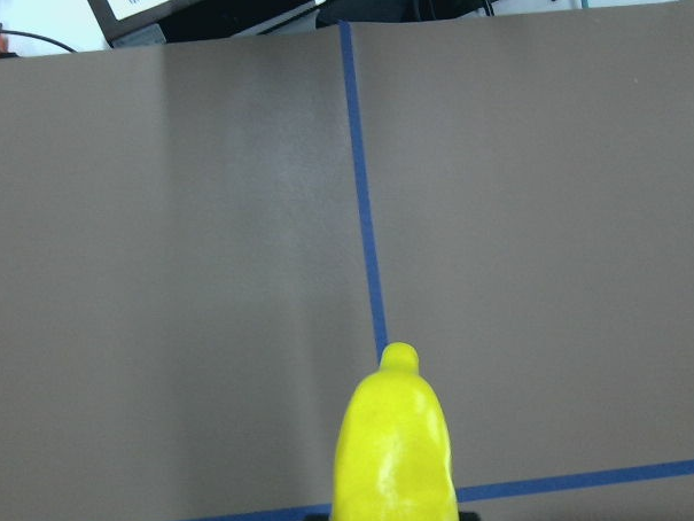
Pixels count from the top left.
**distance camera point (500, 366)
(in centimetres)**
I'd estimate 42.2 cm.

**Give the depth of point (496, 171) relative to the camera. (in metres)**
The depth is 0.460 m.

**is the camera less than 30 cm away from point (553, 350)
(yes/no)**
no

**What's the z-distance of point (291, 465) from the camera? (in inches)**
Its depth is about 16.0 in.

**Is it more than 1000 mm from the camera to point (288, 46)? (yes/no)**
no

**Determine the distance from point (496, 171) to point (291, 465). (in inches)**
roughly 11.6 in

